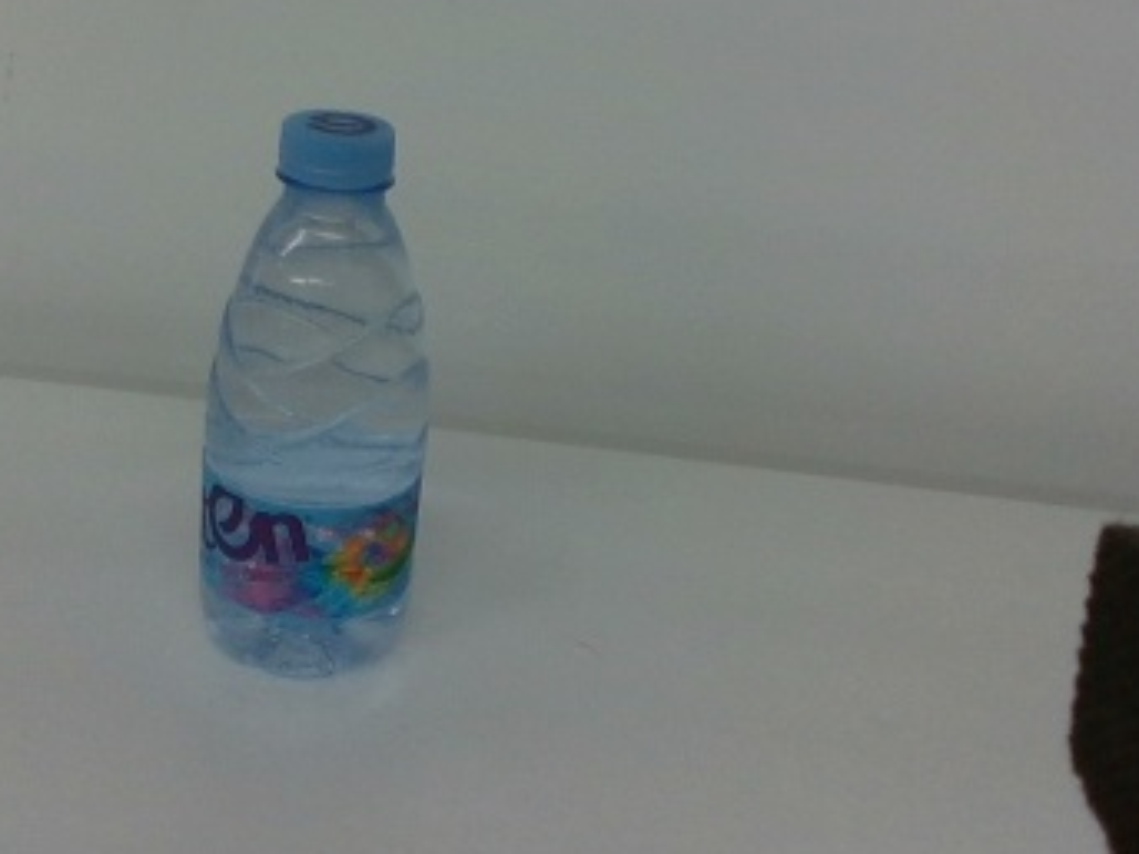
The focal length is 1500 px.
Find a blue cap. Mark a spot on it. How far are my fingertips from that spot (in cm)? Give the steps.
Where the fingertips would meet: at (510, 708), depth ≈ 11.9 cm
Blue cap: at (333, 144), depth ≈ 39.5 cm
Ahead = object depth − fingertip depth = 39.5 − 11.9 = 27.6 cm
Right of the fingertips ≈ -2.9 cm
Down from the fingertips ≈ -7.4 cm
Total distance = √(ahead² + right² + down²) = √(27.6² + (-2.9)² + (-7.4)²) = 28.7 cm
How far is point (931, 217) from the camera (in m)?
0.623
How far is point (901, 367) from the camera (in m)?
0.648
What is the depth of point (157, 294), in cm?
65.9
